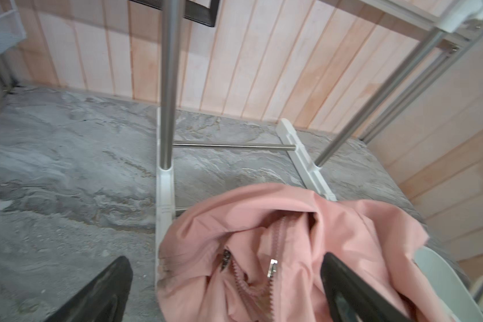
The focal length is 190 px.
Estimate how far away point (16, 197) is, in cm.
31.0
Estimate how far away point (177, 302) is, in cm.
20.5
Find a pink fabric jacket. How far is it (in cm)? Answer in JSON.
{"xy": [264, 222], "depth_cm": 23.0}
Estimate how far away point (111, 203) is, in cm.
34.7
